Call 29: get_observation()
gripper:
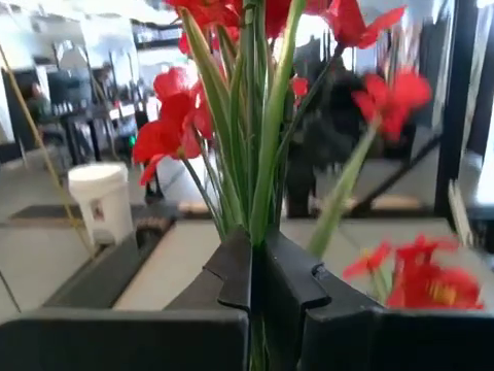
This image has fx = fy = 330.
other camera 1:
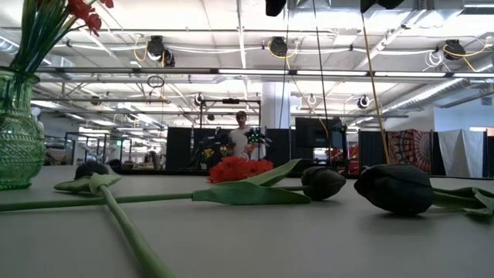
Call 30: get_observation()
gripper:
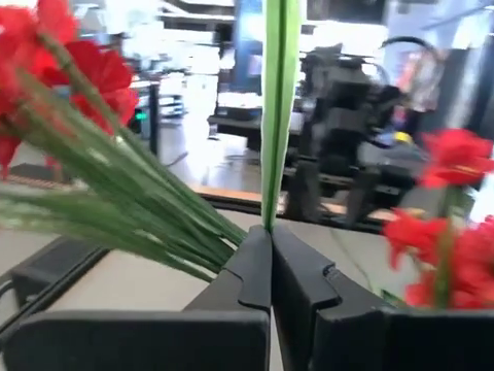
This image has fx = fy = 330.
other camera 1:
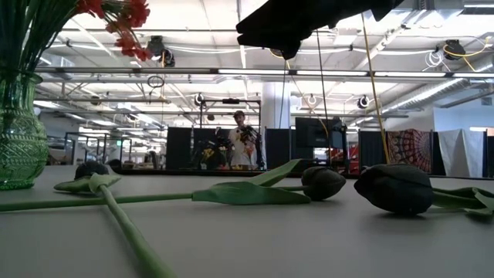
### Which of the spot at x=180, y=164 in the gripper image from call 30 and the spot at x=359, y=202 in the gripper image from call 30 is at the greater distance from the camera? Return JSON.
{"value": "spot at x=180, y=164 in the gripper image from call 30"}

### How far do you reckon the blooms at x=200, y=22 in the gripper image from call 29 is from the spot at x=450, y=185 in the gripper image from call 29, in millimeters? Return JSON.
{"value_mm": 896}

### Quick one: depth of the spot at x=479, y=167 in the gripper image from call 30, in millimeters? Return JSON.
{"value_mm": 164}

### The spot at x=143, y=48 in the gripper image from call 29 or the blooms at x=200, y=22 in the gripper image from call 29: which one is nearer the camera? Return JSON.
{"value": "blooms at x=200, y=22 in the gripper image from call 29"}

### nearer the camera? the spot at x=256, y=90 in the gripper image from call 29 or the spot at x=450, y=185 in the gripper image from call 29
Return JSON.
{"value": "spot at x=256, y=90 in the gripper image from call 29"}

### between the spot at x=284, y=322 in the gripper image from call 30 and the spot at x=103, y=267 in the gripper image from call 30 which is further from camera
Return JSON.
{"value": "spot at x=103, y=267 in the gripper image from call 30"}

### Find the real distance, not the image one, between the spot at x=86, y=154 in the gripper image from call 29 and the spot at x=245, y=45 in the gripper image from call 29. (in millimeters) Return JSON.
{"value_mm": 4681}

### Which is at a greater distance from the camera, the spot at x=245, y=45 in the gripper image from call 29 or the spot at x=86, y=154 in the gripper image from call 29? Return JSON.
{"value": "spot at x=86, y=154 in the gripper image from call 29"}

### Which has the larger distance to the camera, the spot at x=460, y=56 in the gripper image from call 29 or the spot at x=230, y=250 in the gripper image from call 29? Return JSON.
{"value": "spot at x=460, y=56 in the gripper image from call 29"}

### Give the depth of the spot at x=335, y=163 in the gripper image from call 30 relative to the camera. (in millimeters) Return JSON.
{"value_mm": 434}

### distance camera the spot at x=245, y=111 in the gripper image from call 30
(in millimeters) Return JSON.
{"value_mm": 1504}

